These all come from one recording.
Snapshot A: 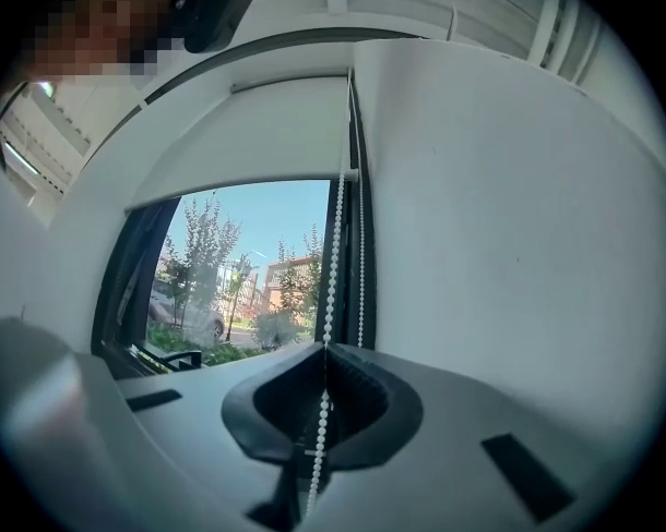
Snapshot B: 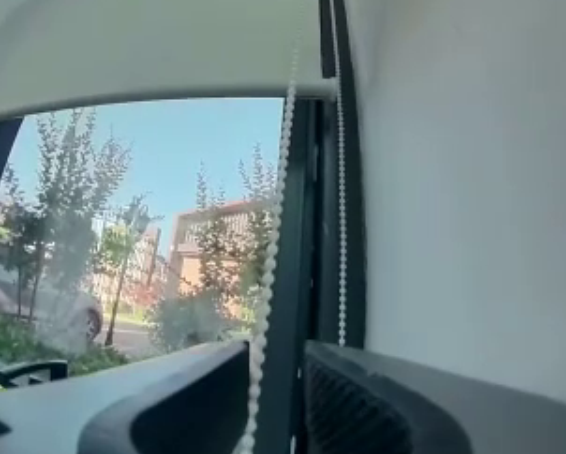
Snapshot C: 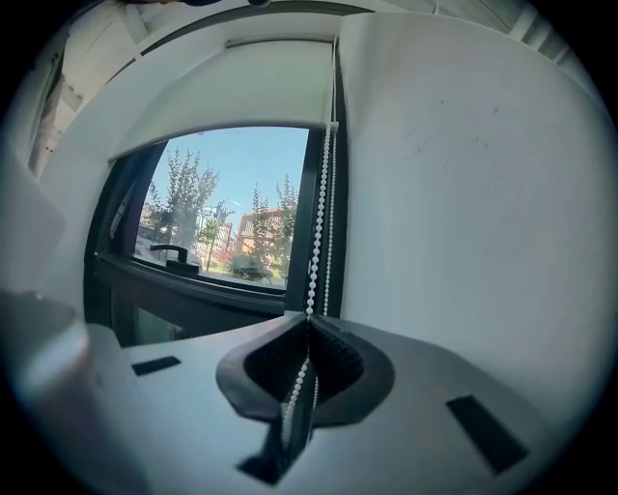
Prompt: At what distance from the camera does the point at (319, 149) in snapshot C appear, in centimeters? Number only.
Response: 28.4

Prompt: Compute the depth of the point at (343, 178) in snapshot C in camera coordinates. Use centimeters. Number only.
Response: 22.8

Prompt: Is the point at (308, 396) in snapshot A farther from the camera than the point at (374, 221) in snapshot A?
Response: No

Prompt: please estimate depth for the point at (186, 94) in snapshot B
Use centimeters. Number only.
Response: 27.1

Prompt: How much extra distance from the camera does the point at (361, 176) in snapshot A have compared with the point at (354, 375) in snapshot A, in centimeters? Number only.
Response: 21.9

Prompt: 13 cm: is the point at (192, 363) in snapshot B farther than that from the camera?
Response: No

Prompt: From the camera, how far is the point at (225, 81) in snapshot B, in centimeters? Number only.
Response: 27.1

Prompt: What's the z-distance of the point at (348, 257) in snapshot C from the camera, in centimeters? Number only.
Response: 20.1

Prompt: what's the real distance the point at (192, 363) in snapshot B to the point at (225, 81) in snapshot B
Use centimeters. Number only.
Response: 27.2

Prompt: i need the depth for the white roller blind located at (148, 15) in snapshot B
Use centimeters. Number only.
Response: 32.6

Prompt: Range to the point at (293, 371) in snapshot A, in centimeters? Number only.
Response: 7.3

